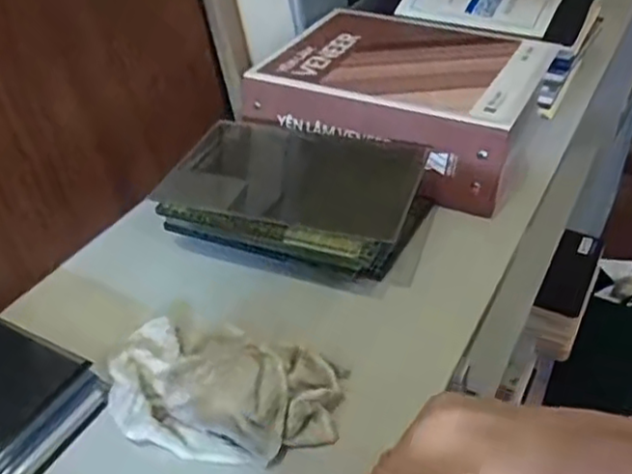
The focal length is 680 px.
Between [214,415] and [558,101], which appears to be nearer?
[214,415]

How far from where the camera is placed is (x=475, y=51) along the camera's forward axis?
600mm

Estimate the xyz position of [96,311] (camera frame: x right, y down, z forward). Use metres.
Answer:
(-0.139, 0.047, 0.429)

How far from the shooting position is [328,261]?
17.35 inches

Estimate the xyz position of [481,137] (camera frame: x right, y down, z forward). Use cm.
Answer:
(12.3, -7.3, 50.1)

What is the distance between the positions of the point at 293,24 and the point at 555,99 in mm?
264

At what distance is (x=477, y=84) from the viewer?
1.834 ft

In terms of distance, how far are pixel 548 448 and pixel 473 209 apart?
14.50 inches

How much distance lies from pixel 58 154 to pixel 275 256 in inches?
6.65

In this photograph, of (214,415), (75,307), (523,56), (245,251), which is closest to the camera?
(214,415)

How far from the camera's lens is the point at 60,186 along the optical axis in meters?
0.477

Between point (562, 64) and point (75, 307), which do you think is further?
point (562, 64)

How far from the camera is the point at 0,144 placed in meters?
0.437

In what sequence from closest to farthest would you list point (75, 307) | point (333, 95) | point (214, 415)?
point (214, 415) < point (75, 307) < point (333, 95)

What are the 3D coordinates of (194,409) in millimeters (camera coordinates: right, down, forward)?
(-64, 91, 358)

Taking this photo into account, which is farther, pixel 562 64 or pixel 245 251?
pixel 562 64

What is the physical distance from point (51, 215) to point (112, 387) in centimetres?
14.9

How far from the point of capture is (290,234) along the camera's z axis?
442 mm

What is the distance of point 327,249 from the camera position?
43.5 cm

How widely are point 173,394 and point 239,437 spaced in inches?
1.78

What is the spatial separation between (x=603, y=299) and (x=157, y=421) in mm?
1348

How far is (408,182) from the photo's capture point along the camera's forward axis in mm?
532

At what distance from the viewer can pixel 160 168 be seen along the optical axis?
550 mm
